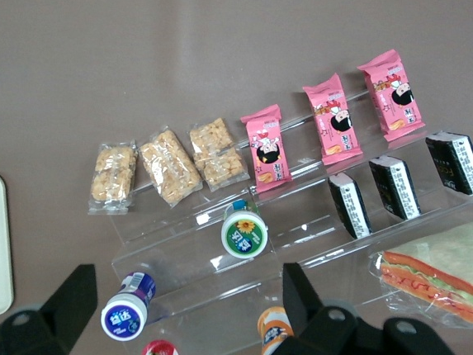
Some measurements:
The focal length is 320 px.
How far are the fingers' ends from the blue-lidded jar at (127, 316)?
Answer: It's 29.5 cm.
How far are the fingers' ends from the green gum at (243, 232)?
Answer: It's 23.2 cm.
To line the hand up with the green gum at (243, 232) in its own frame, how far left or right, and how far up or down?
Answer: Move the gripper 4.6 cm right and 6.4 cm down.
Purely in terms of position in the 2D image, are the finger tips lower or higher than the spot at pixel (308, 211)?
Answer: The finger tips are lower in the 2D image.
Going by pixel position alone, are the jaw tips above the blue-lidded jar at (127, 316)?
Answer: Yes.
